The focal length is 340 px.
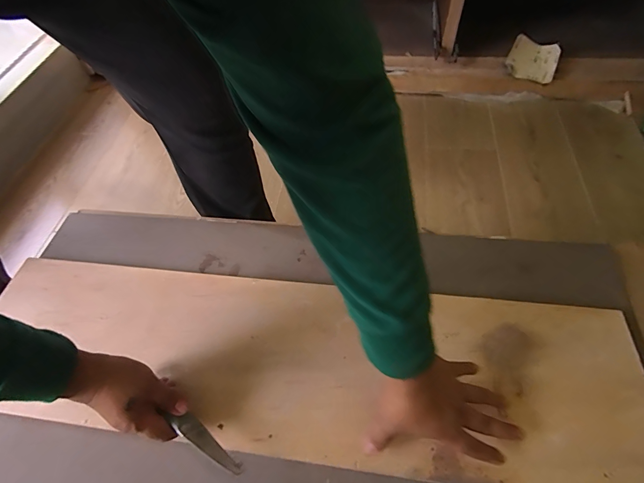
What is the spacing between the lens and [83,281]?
22.90 inches

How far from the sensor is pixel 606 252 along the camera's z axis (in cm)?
54.7

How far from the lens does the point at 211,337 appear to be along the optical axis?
1.683 feet

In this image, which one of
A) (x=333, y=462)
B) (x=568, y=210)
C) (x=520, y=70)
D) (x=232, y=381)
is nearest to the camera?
(x=333, y=462)

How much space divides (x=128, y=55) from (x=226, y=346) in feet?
1.318

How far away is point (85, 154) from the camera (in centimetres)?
109.8

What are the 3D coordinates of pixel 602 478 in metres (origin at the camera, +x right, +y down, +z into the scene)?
(0.314, 0.265, 0.383)

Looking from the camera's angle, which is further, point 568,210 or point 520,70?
point 520,70

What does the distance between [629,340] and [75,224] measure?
937 mm

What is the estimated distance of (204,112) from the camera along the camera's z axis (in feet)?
1.581

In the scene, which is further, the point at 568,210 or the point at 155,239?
the point at 568,210

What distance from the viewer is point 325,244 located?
286 millimetres

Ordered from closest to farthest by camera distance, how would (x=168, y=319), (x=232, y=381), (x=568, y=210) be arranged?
(x=232, y=381), (x=168, y=319), (x=568, y=210)

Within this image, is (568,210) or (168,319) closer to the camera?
(168,319)

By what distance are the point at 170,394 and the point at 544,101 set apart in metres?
1.243

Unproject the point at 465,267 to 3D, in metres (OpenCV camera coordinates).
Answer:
(0.229, 0.041, 0.546)

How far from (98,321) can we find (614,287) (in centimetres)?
78.4

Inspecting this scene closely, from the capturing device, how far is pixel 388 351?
306mm

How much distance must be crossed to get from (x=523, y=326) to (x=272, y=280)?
377 mm

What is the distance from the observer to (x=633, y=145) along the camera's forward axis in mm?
920

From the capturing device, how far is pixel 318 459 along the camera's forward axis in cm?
41.6

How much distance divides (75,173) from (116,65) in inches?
32.99

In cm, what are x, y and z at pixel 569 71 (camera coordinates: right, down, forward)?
(75.6, -51.9, 104.2)
